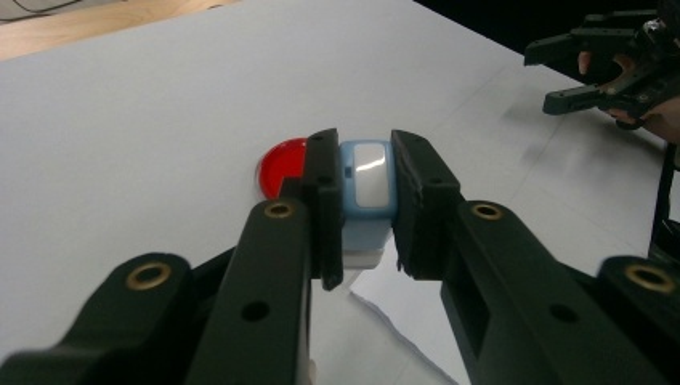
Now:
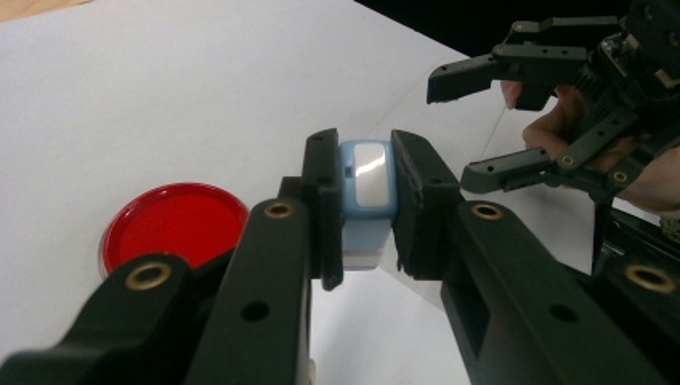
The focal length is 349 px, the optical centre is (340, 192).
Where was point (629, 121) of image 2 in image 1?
moved
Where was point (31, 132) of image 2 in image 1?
[195, 97]
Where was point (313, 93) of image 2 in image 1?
[399, 84]
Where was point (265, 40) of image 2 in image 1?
[357, 39]
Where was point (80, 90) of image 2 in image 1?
[224, 70]
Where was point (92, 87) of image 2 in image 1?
[231, 68]
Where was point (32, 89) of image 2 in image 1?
[192, 67]
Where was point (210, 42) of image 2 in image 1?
[314, 39]
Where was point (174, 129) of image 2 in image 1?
[293, 102]
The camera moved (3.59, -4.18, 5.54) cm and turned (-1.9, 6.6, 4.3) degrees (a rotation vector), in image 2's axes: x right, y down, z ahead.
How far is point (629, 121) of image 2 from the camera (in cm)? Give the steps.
In image 1: it moved, so can't triangulate
Estimated depth ~ 17.2 cm
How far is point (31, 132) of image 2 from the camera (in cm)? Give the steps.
In image 1: (195, 97)
Lens distortion: small
Corrected for the turn = (195, 97) rotated by (1.9, -6.6, -4.3) degrees = (136, 92)
Shift in x = 136 - 31 = 105 px
Pixels from centre = 136 - 340 = -204 px
Depth = (focal length * move right - pixels from centre * move ahead) / shift = (349 * 3.59 - (-204) * 5.54) / 105 = (1252.91 - (-1130.16)) / 105 = 2383.07 / 105 = 22.7 cm
